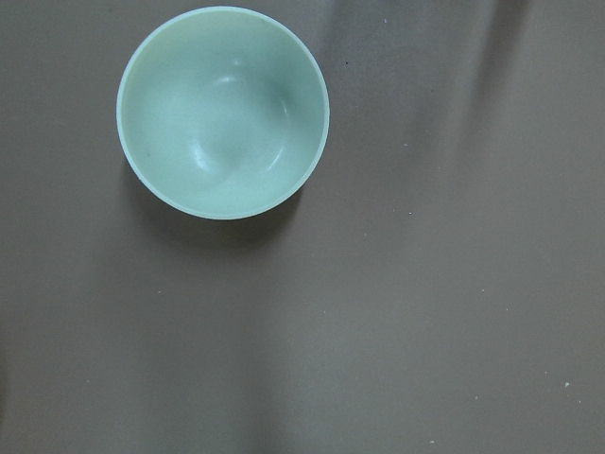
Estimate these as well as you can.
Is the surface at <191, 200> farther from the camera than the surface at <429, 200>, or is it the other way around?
the surface at <429, 200>
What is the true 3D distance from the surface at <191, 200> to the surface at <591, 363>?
about 33 centimetres
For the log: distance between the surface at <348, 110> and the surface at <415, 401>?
about 23 centimetres
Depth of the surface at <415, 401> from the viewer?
about 34 centimetres
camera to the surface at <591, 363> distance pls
about 34 centimetres
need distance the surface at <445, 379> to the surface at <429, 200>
about 14 centimetres
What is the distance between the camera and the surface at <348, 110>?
about 34 centimetres
